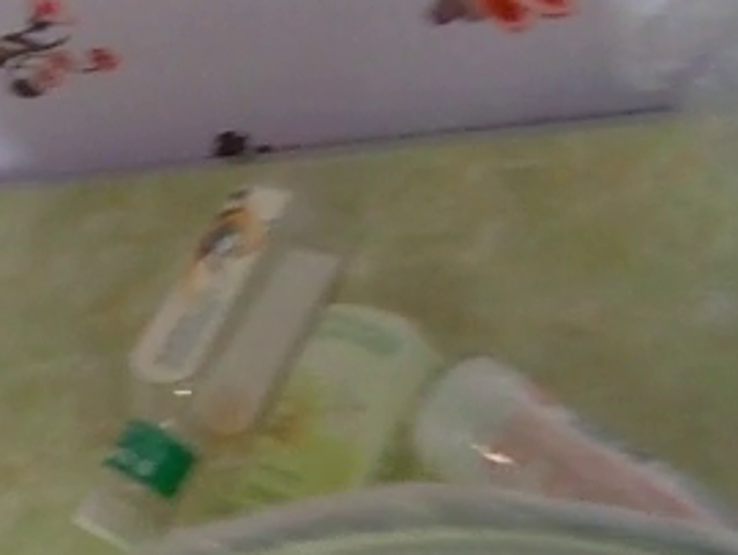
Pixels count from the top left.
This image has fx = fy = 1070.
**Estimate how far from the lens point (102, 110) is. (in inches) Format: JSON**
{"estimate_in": 27.8}

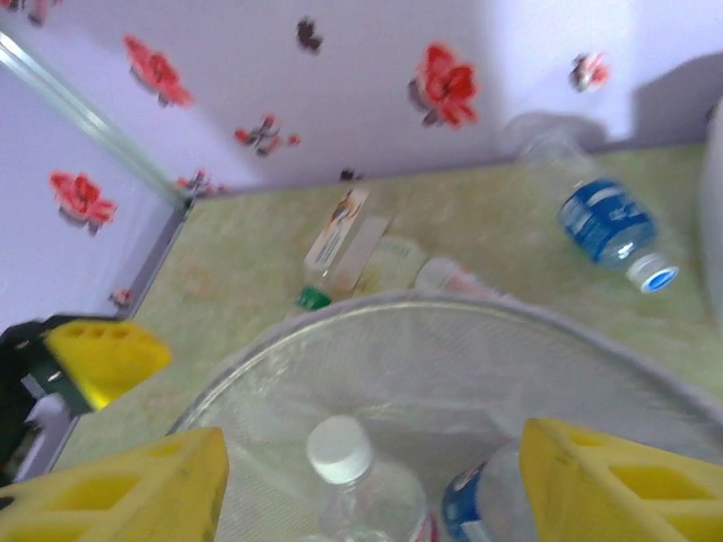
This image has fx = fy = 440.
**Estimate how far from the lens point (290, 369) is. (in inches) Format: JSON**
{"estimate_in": 8.6}

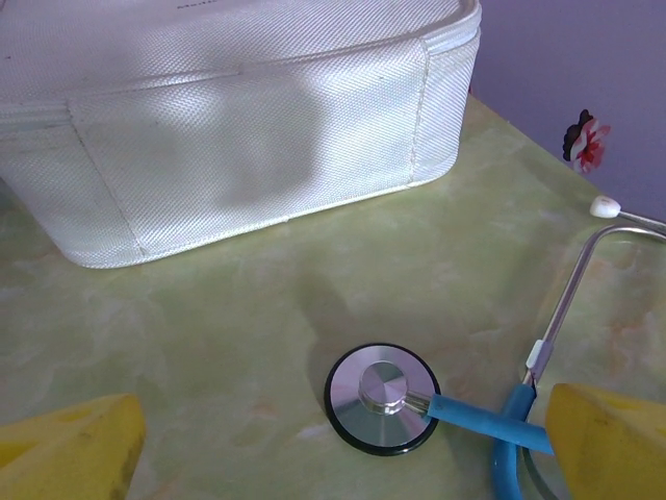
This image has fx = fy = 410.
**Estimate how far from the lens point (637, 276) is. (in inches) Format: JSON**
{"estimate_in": 7.8}

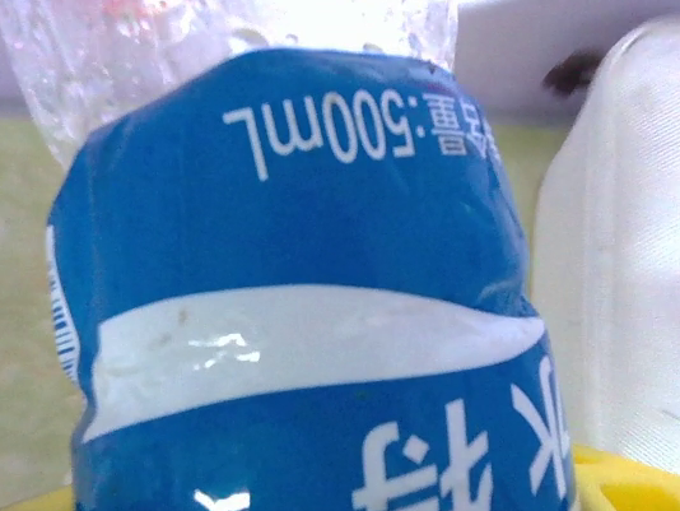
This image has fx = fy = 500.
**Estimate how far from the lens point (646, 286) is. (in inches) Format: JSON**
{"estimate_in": 7.2}

